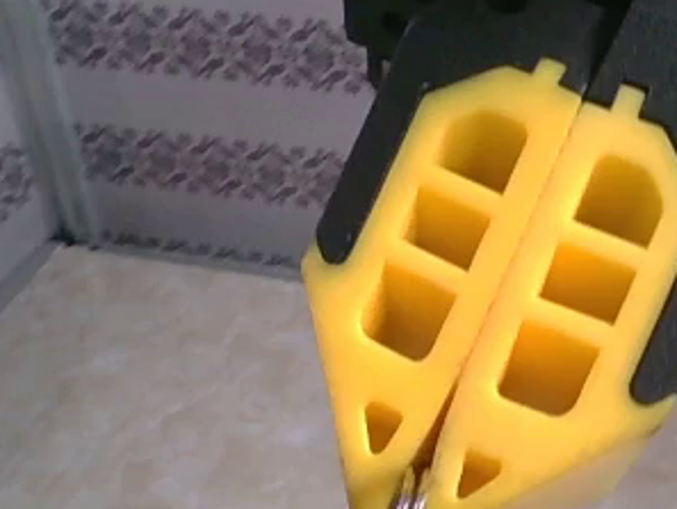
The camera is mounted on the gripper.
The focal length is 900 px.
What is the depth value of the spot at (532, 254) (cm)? The camera is 11.2 cm from the spot at (532, 254).
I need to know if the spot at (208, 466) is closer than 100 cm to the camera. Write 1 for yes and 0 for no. 1
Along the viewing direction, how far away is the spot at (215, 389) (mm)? Depth: 778 mm.
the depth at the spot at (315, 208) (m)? Close to 0.925 m.
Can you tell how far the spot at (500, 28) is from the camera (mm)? The depth is 121 mm.
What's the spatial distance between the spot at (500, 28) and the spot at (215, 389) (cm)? That's roughly 68.4 cm.
